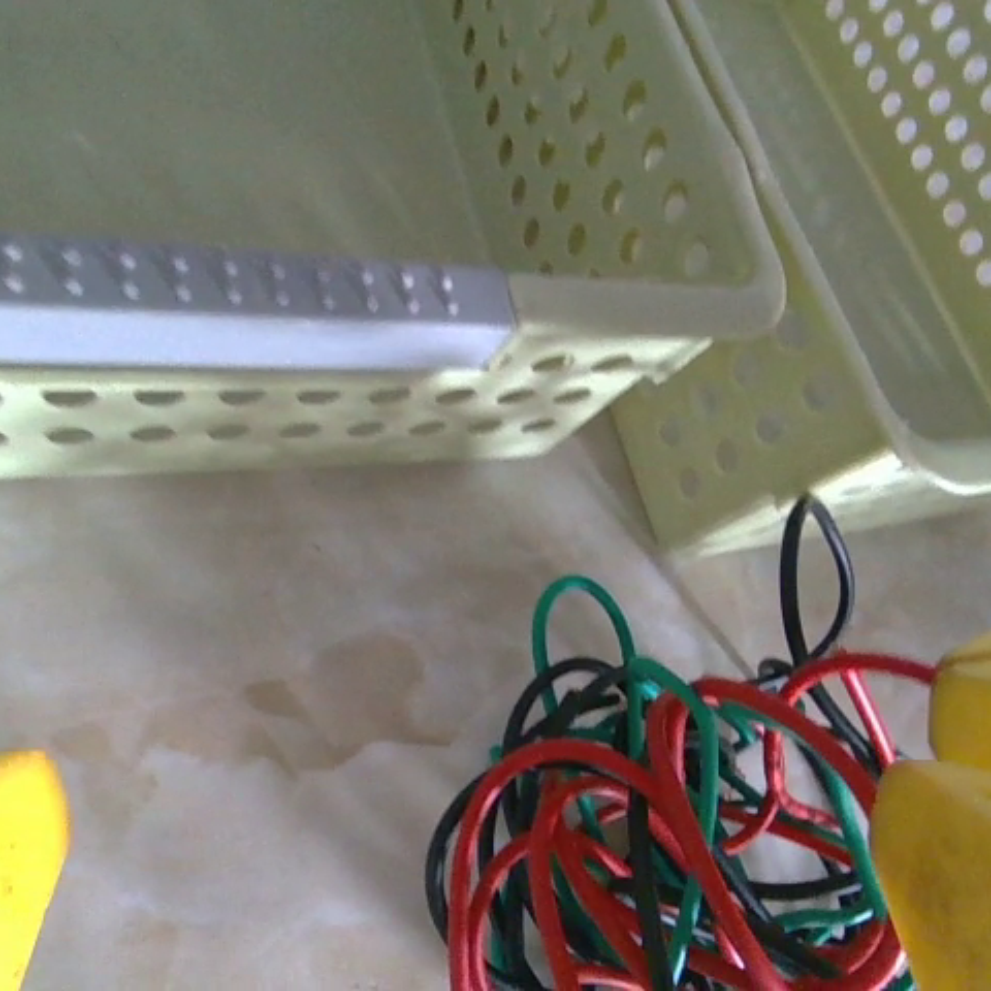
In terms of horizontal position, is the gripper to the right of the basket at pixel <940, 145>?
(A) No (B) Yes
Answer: (A) No
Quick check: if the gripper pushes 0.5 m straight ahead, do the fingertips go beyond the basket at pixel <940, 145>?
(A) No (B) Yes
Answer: (B) Yes
